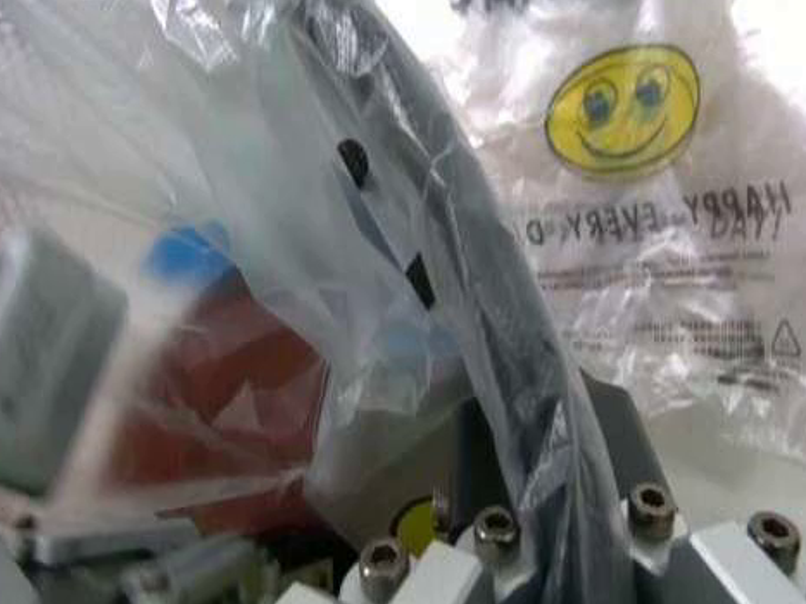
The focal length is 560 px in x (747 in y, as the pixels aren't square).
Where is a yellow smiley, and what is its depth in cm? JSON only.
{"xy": [622, 114], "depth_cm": 38.7}
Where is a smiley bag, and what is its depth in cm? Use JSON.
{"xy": [680, 118], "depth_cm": 36.3}
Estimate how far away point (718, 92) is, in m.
0.338
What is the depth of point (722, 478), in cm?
47.2
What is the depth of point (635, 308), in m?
0.398
